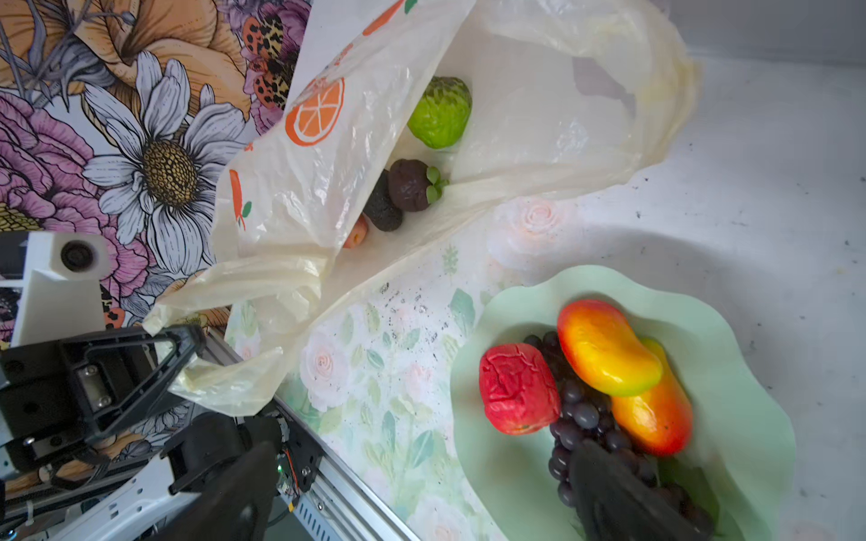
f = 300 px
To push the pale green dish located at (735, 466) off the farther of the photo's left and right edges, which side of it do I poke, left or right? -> Right.
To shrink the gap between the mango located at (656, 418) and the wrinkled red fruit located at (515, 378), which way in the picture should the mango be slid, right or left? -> Left.
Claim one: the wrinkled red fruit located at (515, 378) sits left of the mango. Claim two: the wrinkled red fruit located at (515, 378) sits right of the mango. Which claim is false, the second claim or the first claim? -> The second claim.
